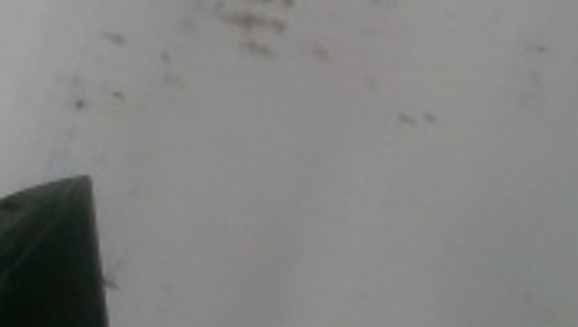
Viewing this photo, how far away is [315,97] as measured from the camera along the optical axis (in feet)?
0.981

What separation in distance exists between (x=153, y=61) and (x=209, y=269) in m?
0.091

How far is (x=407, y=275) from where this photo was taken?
0.300 metres

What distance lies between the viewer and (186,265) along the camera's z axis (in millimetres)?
308

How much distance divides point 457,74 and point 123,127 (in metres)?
0.141

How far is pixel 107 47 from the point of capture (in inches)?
12.03

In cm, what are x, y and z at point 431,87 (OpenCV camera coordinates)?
(5.9, -3.1, 29.5)

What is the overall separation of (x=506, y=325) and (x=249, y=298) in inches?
4.31

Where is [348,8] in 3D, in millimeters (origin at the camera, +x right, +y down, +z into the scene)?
(25, -64, 296)

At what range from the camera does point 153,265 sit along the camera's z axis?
1.014ft

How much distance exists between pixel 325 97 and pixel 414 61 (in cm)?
4.0

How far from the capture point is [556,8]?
0.288m

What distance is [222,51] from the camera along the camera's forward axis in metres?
0.301

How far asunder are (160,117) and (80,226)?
21.3 centimetres

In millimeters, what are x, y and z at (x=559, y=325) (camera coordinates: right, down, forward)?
(114, 68, 296)

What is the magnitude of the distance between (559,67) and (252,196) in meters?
0.138

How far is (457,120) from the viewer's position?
295mm

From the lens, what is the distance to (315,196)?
0.989ft
